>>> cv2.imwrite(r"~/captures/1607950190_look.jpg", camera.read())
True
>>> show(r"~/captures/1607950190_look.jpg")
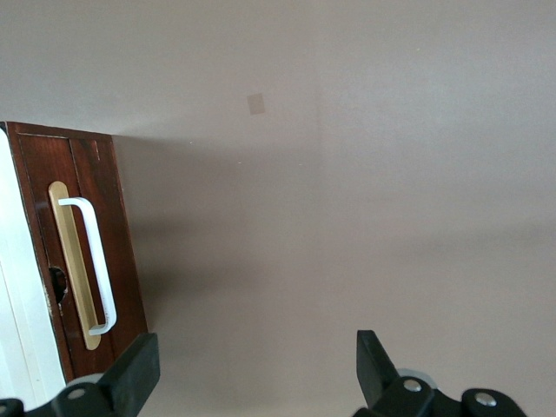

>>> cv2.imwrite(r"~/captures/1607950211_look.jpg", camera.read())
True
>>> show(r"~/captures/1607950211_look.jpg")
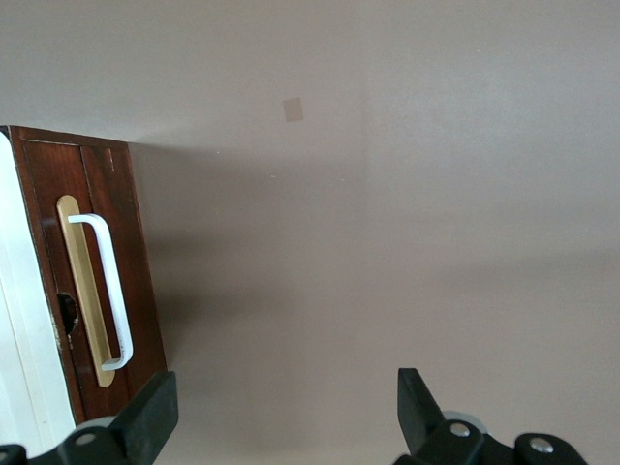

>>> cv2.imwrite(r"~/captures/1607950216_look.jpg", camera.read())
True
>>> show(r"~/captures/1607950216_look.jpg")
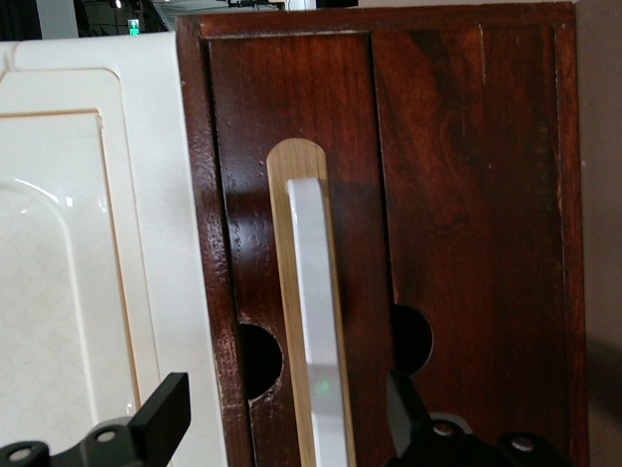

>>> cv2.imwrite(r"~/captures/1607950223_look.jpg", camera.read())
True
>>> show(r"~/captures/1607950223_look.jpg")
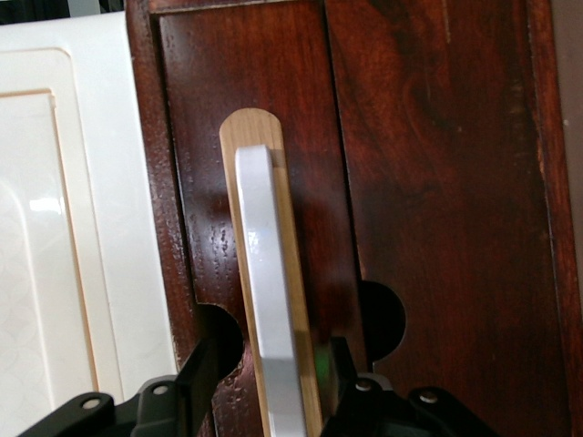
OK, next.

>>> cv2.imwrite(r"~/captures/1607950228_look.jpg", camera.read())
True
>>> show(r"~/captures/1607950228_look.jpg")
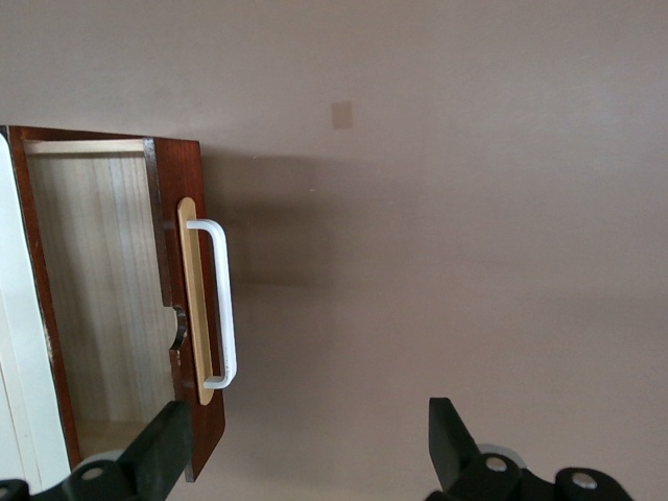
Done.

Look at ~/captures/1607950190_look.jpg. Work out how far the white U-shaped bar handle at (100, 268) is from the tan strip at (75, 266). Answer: 27 millimetres
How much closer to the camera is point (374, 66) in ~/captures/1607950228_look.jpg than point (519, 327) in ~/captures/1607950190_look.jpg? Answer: 149 millimetres
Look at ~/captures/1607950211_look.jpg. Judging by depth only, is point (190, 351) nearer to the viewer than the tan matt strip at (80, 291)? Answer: no
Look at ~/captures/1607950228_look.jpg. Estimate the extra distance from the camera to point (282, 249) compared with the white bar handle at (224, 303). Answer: 131 millimetres
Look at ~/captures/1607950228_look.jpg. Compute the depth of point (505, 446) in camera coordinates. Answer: 540 millimetres
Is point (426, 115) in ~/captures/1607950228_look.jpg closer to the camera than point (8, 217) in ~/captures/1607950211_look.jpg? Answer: no
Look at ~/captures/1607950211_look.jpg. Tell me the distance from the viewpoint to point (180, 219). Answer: 533 millimetres
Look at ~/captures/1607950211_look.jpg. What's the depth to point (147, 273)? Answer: 535 millimetres
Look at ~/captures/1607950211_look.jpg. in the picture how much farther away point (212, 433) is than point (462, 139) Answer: 87 millimetres
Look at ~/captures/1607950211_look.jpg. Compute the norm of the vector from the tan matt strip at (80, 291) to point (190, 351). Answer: 236 millimetres
